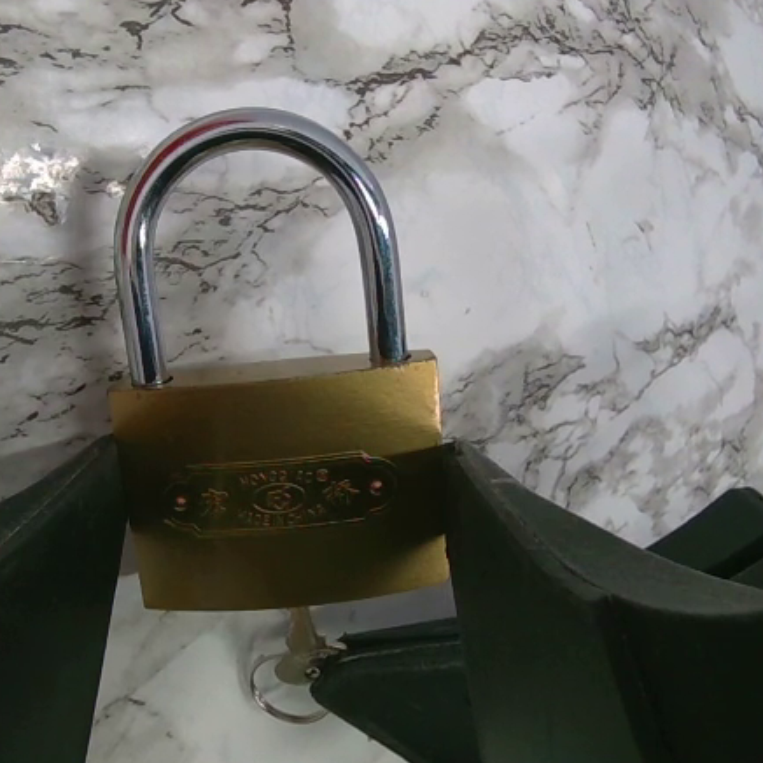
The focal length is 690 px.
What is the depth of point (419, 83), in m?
0.20
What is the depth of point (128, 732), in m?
0.16
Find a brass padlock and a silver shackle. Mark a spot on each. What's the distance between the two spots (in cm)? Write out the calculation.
Brass padlock: pixel (280, 494), depth: about 13.7 cm
Silver shackle: pixel (233, 130), depth: about 12.8 cm
Difference across the image: about 7.0 cm
Depth difference = 13.7 - 12.8 = 0.9 cm
Total distance = sqrt(difference across the image^2 + depth difference^2) = sqrt(7.0^2 + 0.9^2) = 7.1 cm
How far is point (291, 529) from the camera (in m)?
0.14
